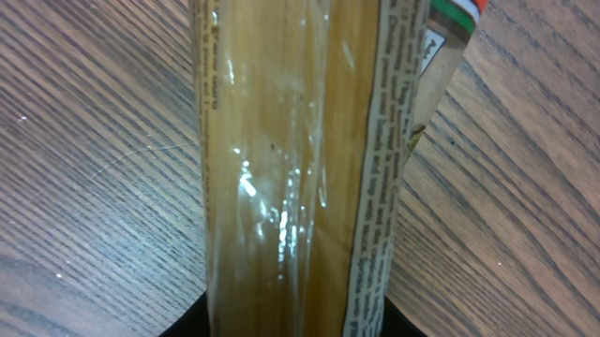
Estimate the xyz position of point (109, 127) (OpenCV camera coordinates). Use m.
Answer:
(-0.065, -0.014, 0.104)

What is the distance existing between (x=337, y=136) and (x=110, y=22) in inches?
3.40

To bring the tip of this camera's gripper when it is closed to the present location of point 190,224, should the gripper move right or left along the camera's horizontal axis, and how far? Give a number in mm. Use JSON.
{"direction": "left", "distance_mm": 39}

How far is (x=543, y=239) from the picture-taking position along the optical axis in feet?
0.37

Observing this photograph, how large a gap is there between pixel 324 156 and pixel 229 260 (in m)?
0.03

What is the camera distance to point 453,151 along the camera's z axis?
10.5 cm

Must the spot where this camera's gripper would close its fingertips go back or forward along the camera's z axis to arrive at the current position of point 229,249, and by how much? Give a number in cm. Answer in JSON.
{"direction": "back", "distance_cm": 3.1}

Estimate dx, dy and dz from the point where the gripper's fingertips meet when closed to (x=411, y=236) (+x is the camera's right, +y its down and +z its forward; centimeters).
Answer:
(4.2, -0.9, 1.7)

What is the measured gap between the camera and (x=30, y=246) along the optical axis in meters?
0.11

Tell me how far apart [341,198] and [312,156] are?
0.01 meters

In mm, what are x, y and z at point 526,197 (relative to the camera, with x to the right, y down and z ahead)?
(82, 11, 108)

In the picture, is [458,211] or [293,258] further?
[458,211]

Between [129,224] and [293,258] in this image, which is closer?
[293,258]

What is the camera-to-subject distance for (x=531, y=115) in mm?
102

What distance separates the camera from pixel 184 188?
108mm

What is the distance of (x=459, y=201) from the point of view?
4.28 inches

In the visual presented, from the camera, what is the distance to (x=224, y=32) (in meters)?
0.06

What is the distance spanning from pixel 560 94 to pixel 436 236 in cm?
6.3

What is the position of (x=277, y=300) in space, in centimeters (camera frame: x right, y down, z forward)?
(-0.4, 2.8, 6.4)

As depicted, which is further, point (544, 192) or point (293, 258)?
point (544, 192)

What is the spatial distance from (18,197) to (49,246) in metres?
0.02

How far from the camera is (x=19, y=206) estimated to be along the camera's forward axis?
0.11 m

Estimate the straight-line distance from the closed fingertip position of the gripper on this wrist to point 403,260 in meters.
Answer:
0.04

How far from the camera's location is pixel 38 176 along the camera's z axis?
0.11 metres
